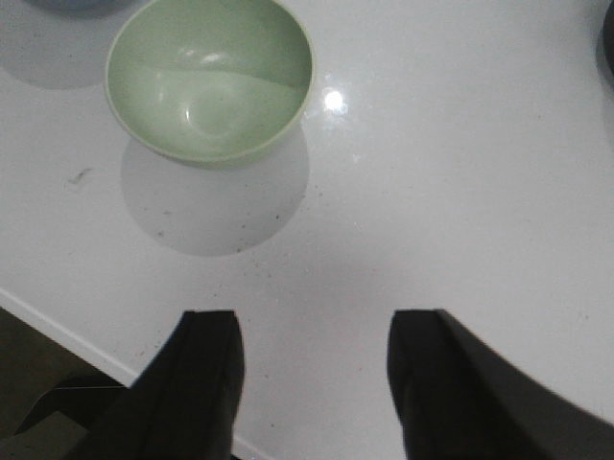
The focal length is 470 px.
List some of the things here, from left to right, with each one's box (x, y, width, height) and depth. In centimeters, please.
- light green bowl: [106, 0, 208, 166]; 36.3 cm
- black round object: [602, 1, 12, 72]; 36.7 cm

